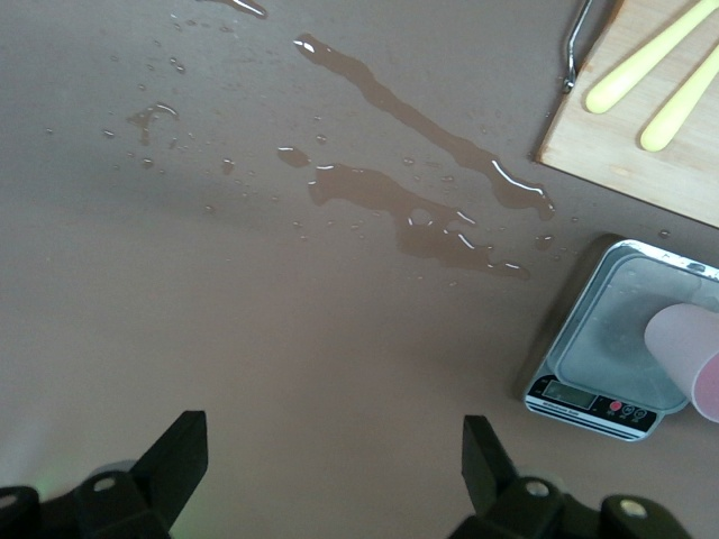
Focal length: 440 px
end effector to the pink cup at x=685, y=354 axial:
17.6 cm
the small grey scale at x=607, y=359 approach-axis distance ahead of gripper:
24.9 cm
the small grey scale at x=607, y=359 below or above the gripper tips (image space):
above
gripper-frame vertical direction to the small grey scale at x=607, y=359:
down
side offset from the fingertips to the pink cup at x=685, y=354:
26.5 cm right
